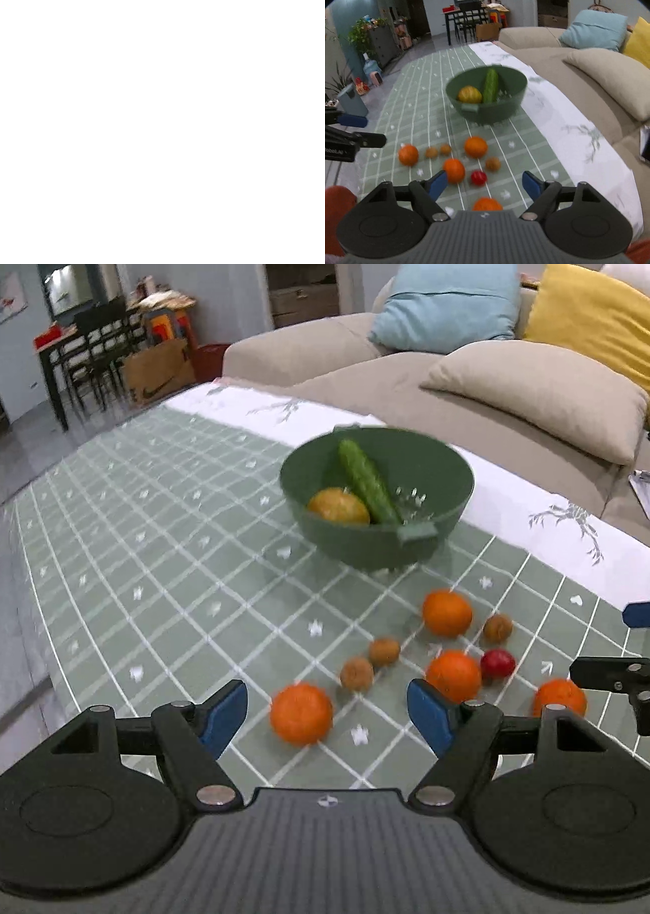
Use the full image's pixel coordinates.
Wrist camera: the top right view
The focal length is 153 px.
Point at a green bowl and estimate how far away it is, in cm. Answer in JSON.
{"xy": [508, 81], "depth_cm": 40.0}
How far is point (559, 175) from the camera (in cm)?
24.8
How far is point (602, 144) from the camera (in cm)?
27.4
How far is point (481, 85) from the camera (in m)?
0.431
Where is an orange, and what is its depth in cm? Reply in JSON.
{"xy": [487, 204], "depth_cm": 19.9}
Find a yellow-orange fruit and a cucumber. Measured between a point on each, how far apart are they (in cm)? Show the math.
Yellow-orange fruit: pixel (470, 94), depth ≈ 35.4 cm
Cucumber: pixel (491, 85), depth ≈ 37.4 cm
Gap across the image ≈ 6.0 cm
Depth gap = 37.4 − 35.4 = 2.0 cm
Distance = √(gap across the image² + depth gap²) = √(6.0² + 2.0²) = 6.3 cm
